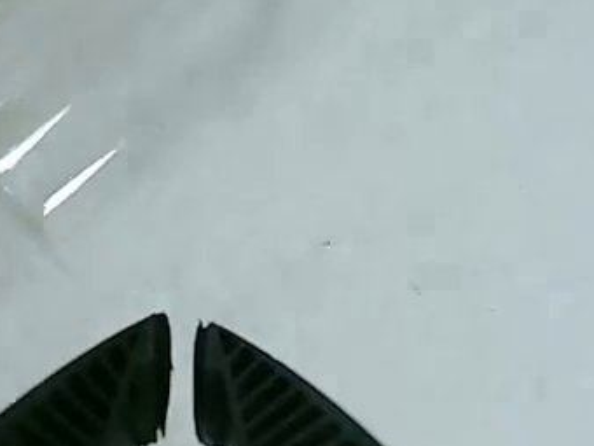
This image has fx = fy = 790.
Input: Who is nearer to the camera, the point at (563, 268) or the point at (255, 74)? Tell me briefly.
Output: The point at (255, 74), by the look of it.
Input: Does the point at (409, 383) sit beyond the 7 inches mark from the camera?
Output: yep
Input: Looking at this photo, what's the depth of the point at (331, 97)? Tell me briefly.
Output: Its depth is about 8.7 inches.
